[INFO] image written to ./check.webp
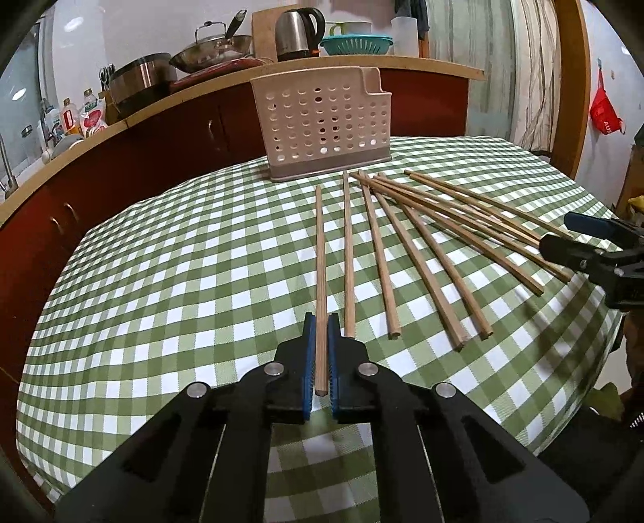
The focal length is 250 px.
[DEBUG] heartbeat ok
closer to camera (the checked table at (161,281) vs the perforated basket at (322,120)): The checked table.
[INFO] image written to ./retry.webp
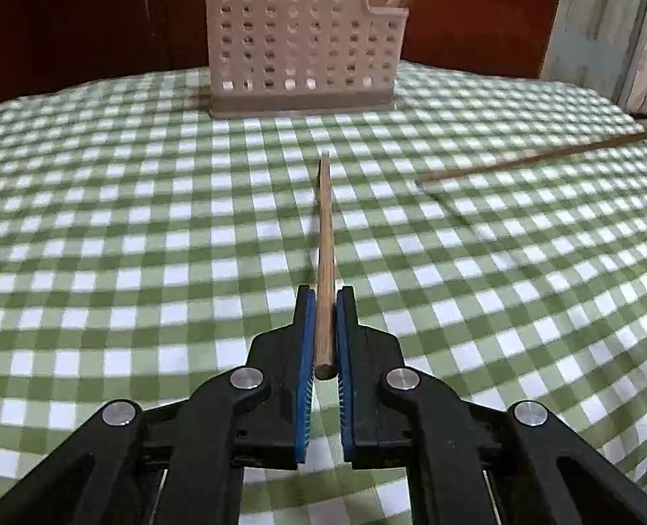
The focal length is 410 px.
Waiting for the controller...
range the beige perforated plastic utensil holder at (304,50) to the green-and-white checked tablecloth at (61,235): 245 millimetres.
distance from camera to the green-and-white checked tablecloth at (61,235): 233 millimetres.
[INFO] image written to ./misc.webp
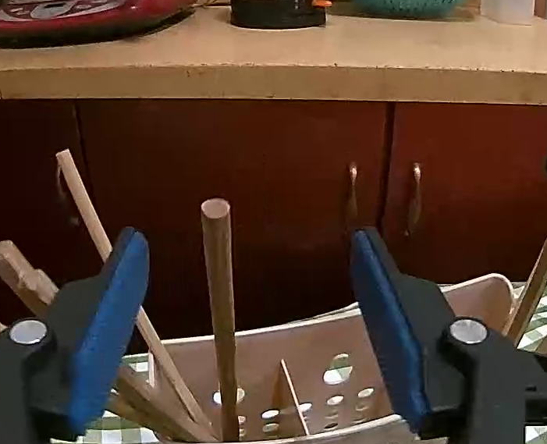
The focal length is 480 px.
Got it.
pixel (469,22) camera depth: 725 millimetres.
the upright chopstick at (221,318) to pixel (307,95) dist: 383 millimetres.
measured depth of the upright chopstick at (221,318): 136 millimetres.
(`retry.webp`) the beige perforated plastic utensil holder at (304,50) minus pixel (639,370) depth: 129 millimetres.
